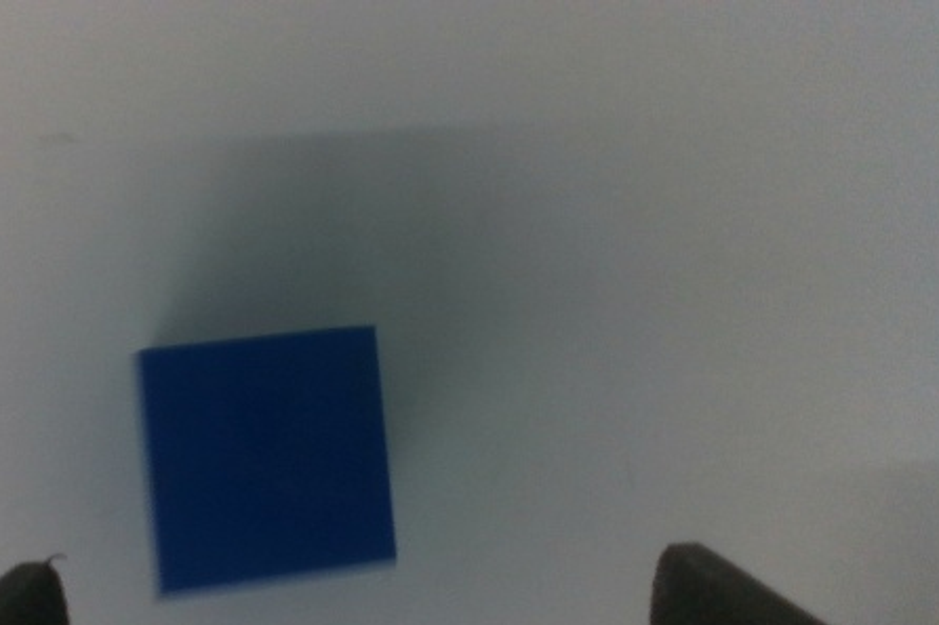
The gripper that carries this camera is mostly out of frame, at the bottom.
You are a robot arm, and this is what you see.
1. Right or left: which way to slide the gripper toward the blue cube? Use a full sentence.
The blue cube lies to the gripper's left.
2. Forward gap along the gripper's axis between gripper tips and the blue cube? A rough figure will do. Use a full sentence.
Counting only the direction the gripper points, the blue cube is ahead of the jaw tips by 0.09 m.
